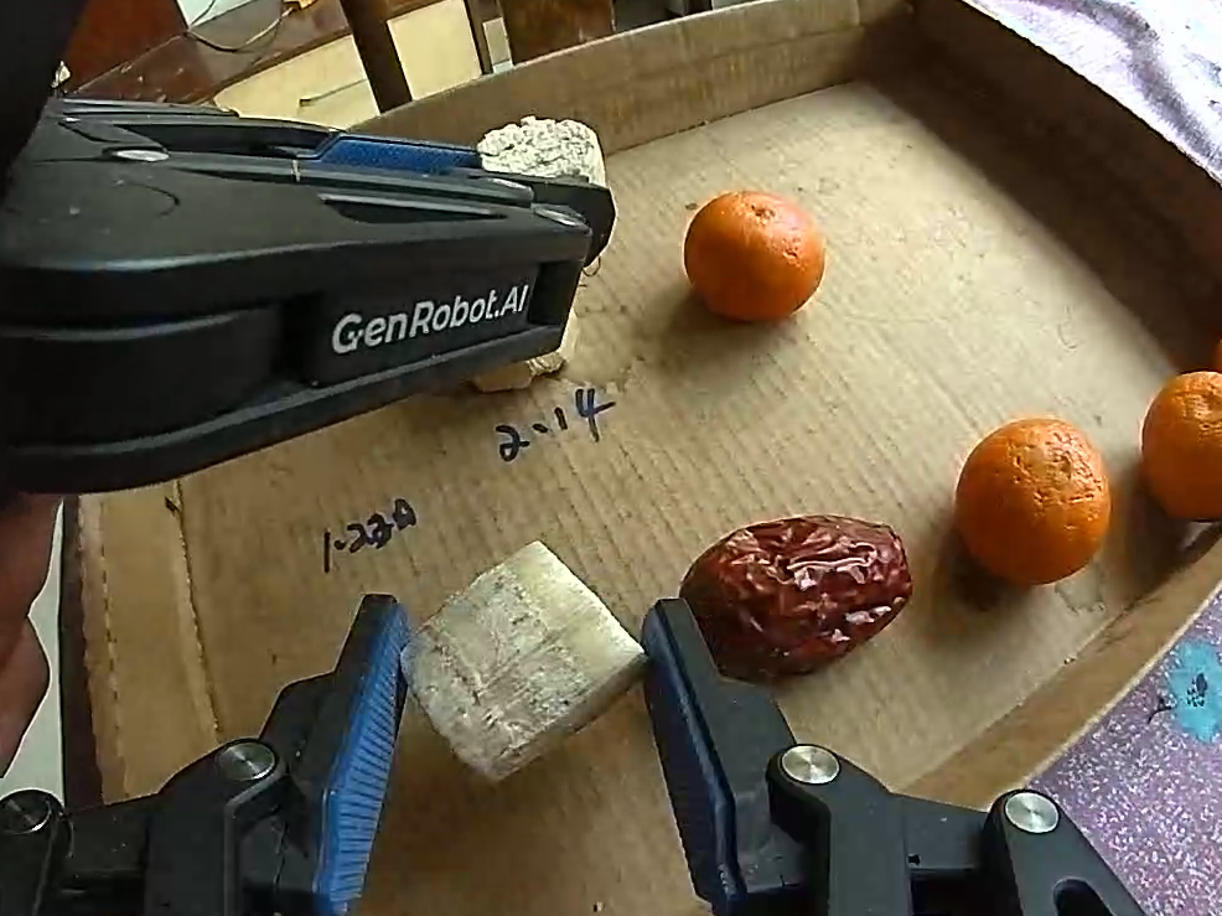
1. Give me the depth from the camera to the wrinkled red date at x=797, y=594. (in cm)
Roughly 11.8cm
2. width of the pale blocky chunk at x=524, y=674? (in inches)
Roughly 1.2in
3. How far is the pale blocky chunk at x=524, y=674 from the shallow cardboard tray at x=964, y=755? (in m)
Roughly 0.086m
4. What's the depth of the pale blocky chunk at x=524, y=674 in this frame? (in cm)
Roughly 10.4cm
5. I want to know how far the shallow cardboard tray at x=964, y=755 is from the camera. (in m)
Roughly 0.114m
